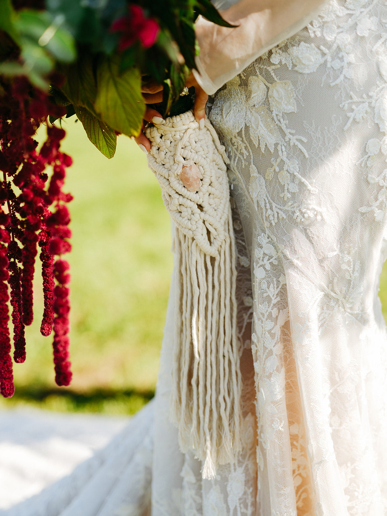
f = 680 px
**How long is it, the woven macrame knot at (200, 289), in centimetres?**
46.0 cm

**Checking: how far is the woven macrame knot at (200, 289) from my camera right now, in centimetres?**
85.0 cm

